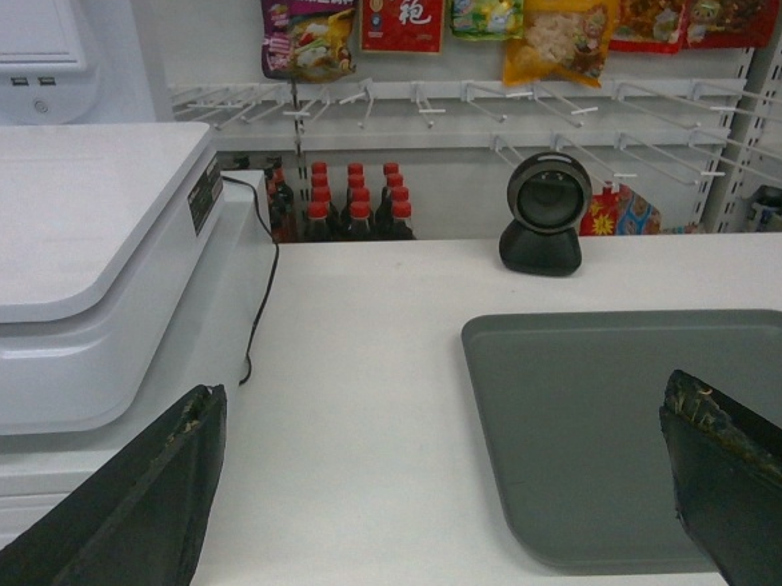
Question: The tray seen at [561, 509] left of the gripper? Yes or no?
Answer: no

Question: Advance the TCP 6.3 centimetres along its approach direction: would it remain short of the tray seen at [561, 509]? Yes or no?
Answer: yes

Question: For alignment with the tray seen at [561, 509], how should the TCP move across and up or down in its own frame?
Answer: right: 10.4 centimetres, down: 24.1 centimetres

